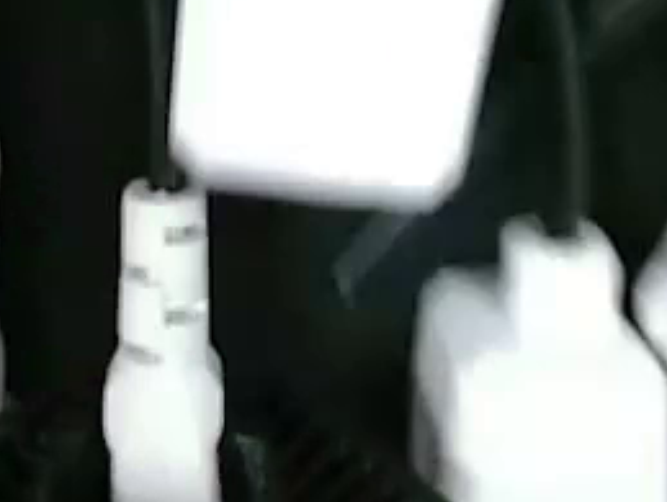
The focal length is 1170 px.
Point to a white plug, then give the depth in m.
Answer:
(166, 325), 0.108 m

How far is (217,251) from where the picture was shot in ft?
0.409

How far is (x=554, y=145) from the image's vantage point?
0.378ft

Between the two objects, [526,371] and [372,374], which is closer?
[526,371]

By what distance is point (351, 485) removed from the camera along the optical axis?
0.111 metres

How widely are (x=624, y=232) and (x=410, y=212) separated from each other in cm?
2.3

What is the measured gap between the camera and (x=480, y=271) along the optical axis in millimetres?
126

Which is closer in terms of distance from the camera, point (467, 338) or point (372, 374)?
point (467, 338)

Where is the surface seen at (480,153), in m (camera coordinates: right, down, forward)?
(0.015, -0.010, 0.120)

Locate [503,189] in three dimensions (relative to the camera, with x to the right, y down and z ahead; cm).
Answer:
(1.7, -0.6, 12.2)

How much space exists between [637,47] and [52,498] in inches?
2.75

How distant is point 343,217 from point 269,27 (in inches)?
1.54

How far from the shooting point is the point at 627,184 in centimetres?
12.2

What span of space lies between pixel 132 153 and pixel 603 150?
1.88 inches

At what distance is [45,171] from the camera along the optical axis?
119 millimetres

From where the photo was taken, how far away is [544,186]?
122 mm

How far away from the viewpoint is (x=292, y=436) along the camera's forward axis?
0.394ft

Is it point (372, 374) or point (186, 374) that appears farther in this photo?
point (372, 374)
